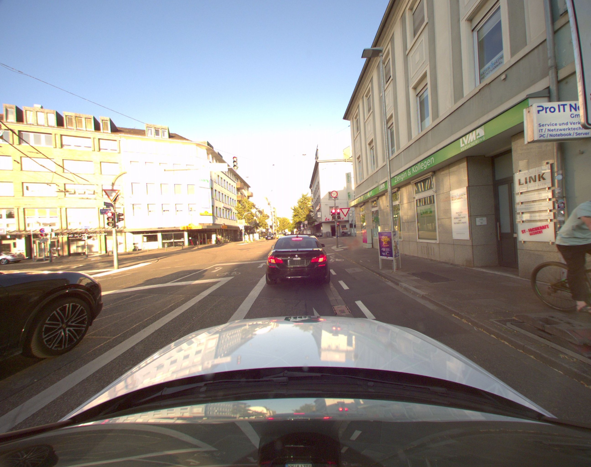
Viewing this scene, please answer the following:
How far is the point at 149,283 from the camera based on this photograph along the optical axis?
752 centimetres

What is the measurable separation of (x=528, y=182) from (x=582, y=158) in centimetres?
91

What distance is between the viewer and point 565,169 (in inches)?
164

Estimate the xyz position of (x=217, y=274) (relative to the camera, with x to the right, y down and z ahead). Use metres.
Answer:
(-3.25, 1.65, 8.71)

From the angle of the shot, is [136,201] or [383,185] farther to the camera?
[136,201]

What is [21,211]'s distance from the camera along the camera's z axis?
27.1 metres

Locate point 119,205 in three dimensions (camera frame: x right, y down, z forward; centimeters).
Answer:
(-2536, -373, 3106)

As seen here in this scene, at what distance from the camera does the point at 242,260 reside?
1289 cm

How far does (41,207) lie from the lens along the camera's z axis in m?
27.8

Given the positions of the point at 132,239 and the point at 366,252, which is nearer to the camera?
the point at 366,252

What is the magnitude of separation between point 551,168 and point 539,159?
29 cm

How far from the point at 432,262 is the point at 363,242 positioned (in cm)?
809

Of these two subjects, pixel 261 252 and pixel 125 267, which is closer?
pixel 125 267

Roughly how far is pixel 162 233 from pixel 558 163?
38.5 meters

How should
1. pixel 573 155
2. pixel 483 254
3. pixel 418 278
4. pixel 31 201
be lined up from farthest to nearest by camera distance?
pixel 31 201 > pixel 483 254 > pixel 418 278 > pixel 573 155

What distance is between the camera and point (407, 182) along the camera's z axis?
9808 millimetres

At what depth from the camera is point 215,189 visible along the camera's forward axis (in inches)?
1556

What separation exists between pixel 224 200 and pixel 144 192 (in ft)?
46.7

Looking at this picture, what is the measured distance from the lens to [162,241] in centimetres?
3320

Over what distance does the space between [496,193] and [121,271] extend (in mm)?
16179

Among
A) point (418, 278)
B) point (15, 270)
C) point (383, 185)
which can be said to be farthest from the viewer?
point (383, 185)

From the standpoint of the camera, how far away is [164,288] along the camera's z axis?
6.50 metres

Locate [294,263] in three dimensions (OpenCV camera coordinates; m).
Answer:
(-0.14, 0.83, 5.94)
